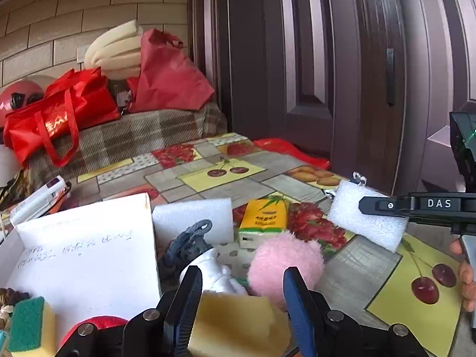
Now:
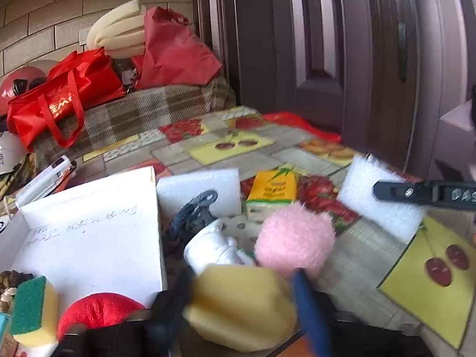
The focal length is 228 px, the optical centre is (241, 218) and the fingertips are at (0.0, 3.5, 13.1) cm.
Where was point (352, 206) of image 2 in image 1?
[340, 225]
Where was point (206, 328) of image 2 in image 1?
[204, 350]
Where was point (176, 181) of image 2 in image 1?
[172, 209]
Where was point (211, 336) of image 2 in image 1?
out of view
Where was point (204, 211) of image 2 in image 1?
[199, 239]
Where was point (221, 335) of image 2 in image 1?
out of view
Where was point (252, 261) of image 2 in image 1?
[244, 289]
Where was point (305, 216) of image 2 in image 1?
[295, 244]
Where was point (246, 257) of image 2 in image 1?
[238, 286]
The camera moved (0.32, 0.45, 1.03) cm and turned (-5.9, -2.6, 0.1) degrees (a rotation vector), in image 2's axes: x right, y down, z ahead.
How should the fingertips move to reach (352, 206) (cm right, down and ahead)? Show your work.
Match in image 1: (340, 225)
Lens distortion: too large to triangulate
Depth ≈ 21.3 cm
Right of the camera ≈ 11.3 cm
Down from the camera ≈ -1.2 cm
Offset = (right, down, depth) − fingertips = (11.3, -1.2, 21.3) − (0.0, 3.5, 13.1) = (11.3, -4.7, 8.2) cm
Would closing now pinch that exact spot? no
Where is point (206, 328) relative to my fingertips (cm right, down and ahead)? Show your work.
Match in image 1: (204, 350)
Lens distortion: too large to triangulate
Depth ≈ 11.1 cm
Right of the camera ≈ -1.9 cm
Down from the camera ≈ 5.8 cm
Offset = (right, down, depth) − fingertips = (-1.9, 5.8, 11.1) − (0.0, 3.5, 13.1) = (-1.9, 2.3, -2.0) cm
Would closing now pinch that exact spot? maybe
